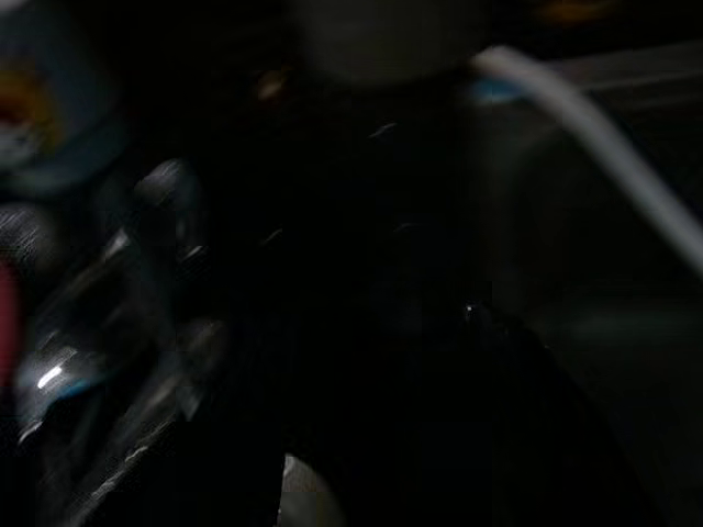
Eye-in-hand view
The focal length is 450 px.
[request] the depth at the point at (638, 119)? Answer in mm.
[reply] ~232mm.
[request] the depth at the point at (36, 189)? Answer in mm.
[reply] ~219mm.
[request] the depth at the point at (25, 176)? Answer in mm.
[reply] ~213mm.
